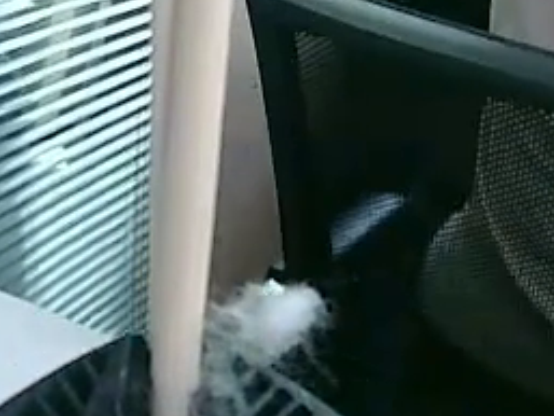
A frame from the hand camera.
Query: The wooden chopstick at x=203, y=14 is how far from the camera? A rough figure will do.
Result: 4 in
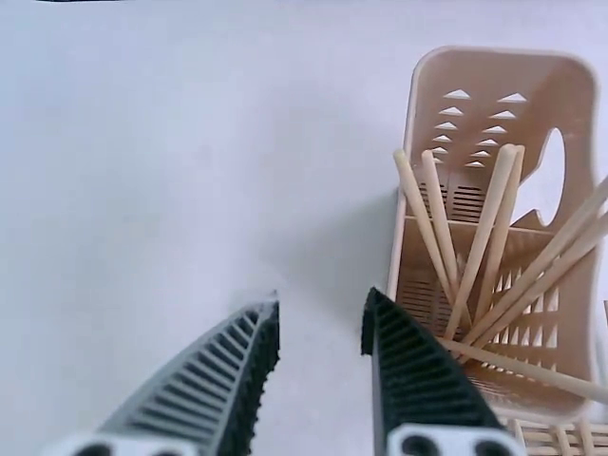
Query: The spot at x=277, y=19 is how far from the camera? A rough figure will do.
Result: 15 in
